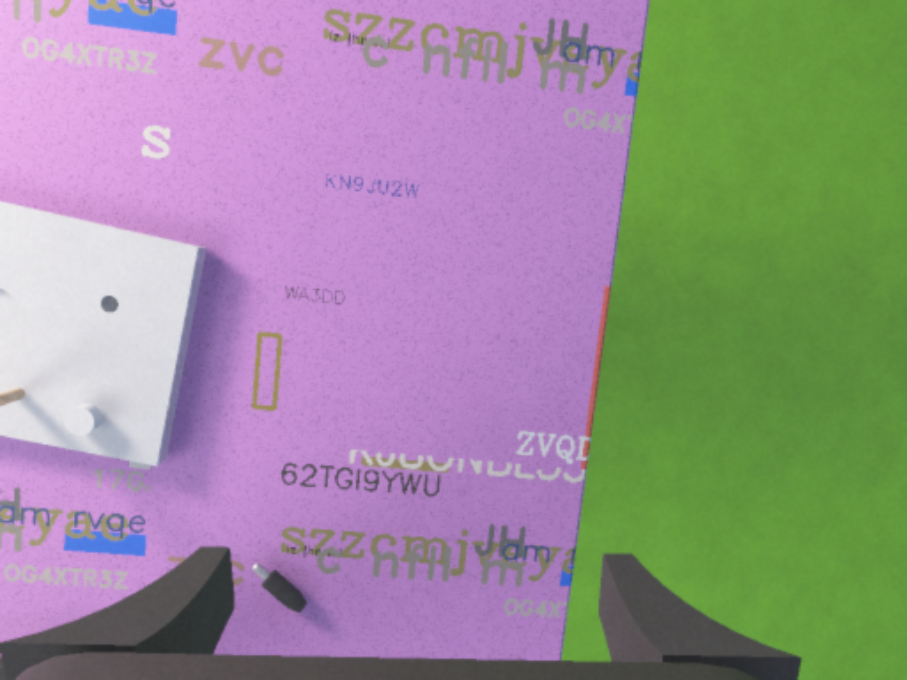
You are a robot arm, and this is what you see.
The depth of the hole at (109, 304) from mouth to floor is 1.1 cm.
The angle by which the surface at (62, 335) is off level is 0°.
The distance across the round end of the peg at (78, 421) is 1.6 cm.
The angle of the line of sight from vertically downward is 8°.
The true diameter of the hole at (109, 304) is 0.9 cm.
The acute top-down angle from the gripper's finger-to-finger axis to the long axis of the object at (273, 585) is 44°.
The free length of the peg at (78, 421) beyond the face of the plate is 1.0 cm.
